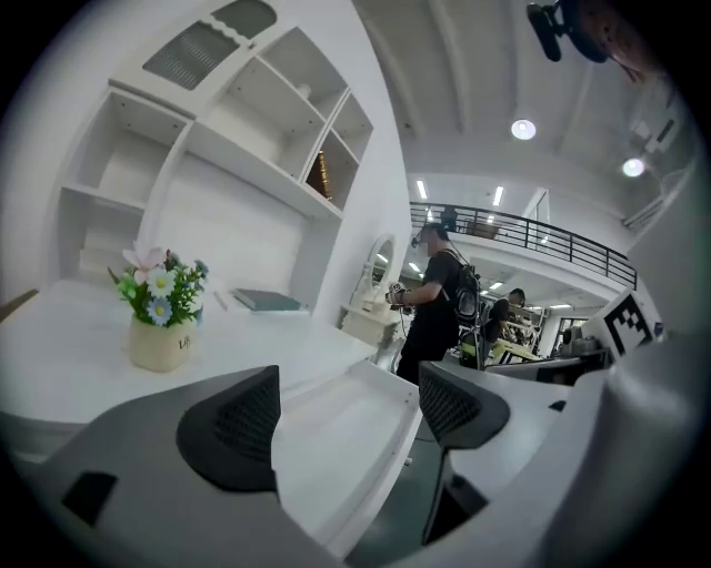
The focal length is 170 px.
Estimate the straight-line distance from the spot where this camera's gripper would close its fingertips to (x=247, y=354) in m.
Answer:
0.34

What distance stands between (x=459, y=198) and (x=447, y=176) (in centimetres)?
74.6

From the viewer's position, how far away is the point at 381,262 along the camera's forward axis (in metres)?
1.94

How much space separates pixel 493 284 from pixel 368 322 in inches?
190.14

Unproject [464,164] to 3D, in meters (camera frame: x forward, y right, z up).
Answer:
(3.461, 3.016, 3.246)

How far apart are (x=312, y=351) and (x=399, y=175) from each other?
2063 mm

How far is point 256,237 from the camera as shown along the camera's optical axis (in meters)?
0.70

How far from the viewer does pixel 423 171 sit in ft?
13.41

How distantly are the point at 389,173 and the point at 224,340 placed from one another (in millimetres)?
1894

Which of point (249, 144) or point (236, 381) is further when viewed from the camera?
point (249, 144)

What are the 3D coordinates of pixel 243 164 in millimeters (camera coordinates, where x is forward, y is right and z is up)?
(455, -384, 424)

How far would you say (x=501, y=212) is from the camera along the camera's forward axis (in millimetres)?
3444

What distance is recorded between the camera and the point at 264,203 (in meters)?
0.69

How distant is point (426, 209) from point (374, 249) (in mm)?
3873

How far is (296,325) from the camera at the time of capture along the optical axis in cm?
60.9

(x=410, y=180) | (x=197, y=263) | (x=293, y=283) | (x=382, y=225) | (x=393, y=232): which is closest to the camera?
(x=197, y=263)

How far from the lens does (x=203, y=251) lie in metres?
0.53

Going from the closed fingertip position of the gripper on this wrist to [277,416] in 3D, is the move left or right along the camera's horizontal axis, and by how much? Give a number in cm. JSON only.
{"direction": "left", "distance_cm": 4.8}

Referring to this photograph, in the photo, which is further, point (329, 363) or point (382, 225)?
point (382, 225)

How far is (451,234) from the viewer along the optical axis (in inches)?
153.30

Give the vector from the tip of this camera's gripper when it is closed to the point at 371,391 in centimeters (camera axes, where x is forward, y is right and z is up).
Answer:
(42.2, 5.8, -32.3)

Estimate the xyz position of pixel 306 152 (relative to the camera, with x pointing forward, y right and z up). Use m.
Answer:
(0.556, -0.187, 0.529)

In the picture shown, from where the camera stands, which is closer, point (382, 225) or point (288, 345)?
point (288, 345)

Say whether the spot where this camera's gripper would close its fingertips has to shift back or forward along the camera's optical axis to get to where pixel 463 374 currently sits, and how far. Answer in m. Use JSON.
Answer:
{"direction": "back", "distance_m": 0.053}

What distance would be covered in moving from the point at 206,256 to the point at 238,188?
314 mm

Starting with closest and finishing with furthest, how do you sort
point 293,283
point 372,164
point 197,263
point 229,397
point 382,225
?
point 229,397 < point 197,263 < point 293,283 < point 372,164 < point 382,225

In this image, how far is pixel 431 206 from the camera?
433.4cm
